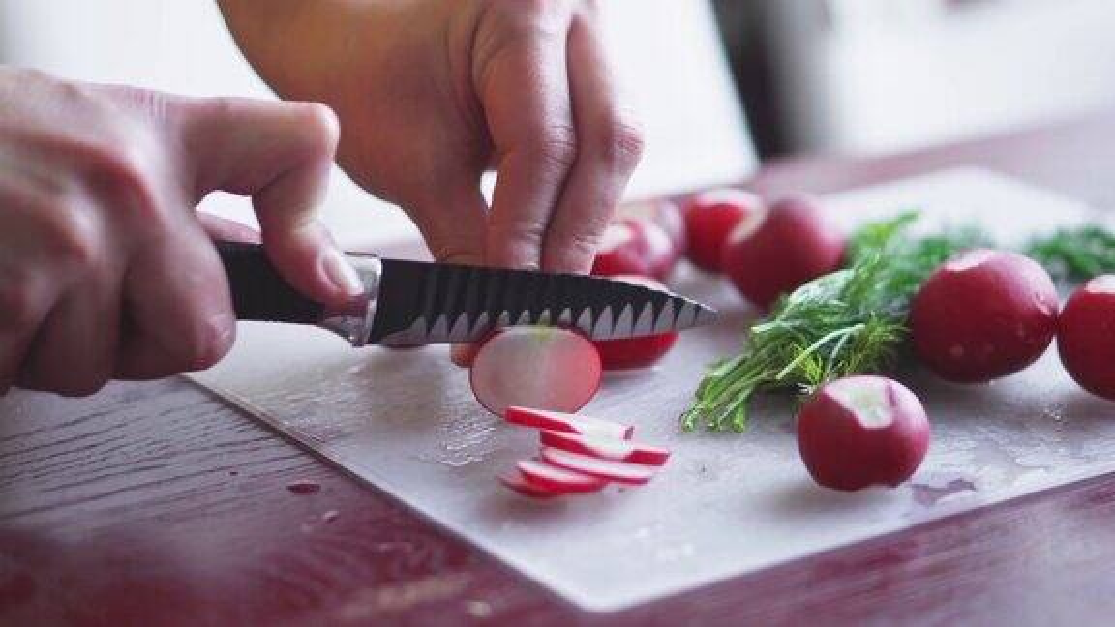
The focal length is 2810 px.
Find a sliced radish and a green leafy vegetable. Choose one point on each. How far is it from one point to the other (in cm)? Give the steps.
Sliced radish: pixel (535, 370), depth: about 76.2 cm
Green leafy vegetable: pixel (829, 322), depth: about 79.0 cm
Gap in the image plane: about 8.4 cm
Depth gap = 79.0 - 76.2 = 2.8 cm
Total distance = sqrt(gap in the image plane^2 + depth gap^2) = sqrt(8.4^2 + 2.8^2) = 8.9 cm
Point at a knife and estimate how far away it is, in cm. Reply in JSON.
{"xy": [453, 300], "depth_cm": 75.6}
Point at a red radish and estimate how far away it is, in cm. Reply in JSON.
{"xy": [984, 316], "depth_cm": 78.3}
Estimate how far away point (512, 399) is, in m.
0.765
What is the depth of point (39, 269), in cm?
67.0
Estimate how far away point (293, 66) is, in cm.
86.8
